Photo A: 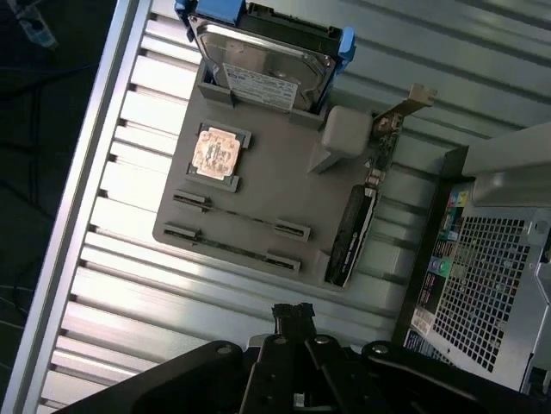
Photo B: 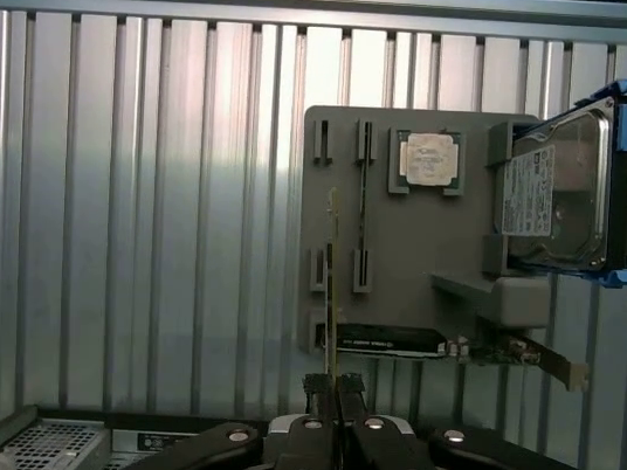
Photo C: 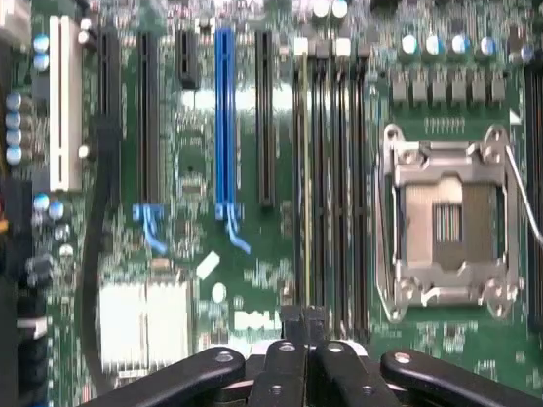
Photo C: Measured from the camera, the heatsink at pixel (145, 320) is 195 mm away.
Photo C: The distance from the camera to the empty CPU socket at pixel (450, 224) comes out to 199 mm.
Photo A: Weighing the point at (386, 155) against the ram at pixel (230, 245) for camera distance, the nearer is the point at (386, 155).
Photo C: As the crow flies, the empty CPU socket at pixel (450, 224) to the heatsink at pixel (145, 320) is 166 mm.
